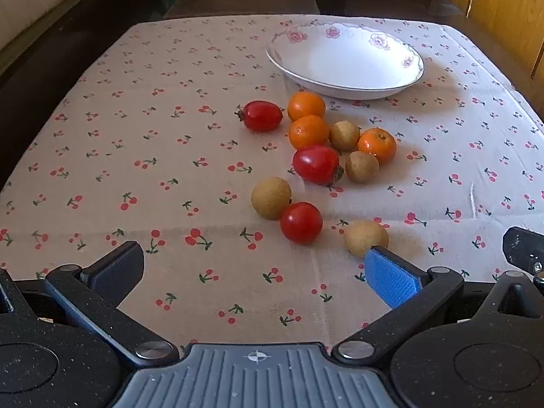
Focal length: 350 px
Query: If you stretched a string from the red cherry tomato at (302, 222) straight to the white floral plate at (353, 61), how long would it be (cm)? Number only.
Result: 26.4
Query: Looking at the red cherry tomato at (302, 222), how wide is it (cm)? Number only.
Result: 2.7
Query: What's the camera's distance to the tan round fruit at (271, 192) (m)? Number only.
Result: 0.232
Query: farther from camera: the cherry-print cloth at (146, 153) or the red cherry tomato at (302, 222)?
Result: cherry-print cloth
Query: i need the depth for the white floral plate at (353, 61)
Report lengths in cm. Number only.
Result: 40.0
